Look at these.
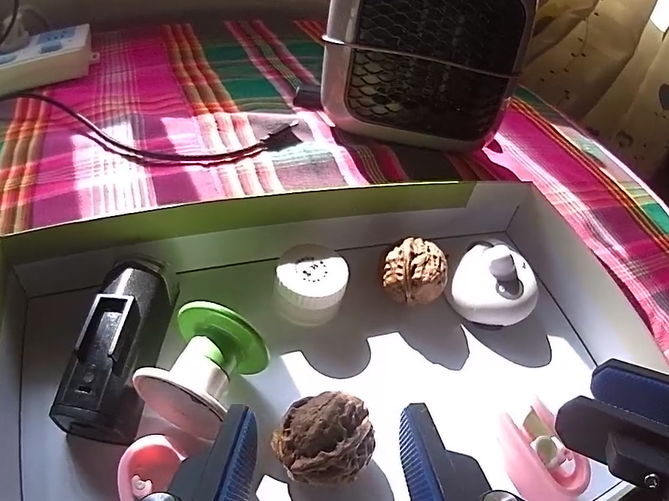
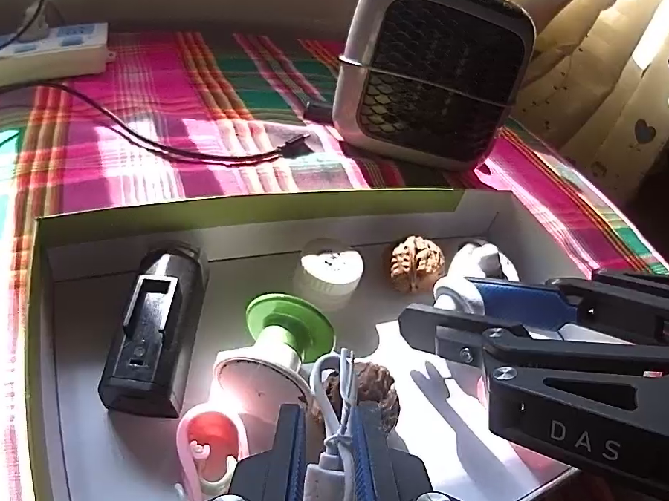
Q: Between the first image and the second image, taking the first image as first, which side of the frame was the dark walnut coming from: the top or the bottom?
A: The bottom
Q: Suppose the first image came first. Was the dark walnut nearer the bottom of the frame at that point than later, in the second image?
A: Yes
